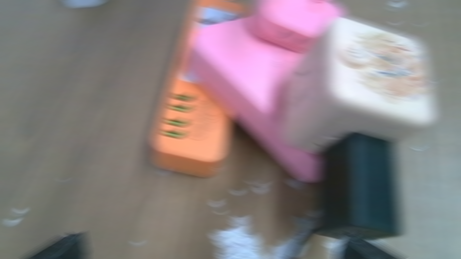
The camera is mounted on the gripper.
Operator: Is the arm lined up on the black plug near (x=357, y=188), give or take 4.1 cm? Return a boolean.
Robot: false
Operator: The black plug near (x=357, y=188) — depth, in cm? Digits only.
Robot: 14.6
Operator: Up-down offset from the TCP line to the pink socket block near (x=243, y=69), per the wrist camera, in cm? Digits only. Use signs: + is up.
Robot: 2.6
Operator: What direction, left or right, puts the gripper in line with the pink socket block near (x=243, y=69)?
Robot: right
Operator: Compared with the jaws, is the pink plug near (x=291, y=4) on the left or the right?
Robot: right
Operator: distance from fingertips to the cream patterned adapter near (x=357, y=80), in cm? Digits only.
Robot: 10.7
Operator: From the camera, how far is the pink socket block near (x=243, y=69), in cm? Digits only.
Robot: 21.0
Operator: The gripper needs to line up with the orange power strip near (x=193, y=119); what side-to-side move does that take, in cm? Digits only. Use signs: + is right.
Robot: -1.1
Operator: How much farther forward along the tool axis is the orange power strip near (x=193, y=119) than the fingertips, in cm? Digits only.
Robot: 13.8
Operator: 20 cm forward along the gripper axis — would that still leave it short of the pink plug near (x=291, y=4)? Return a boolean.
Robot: false
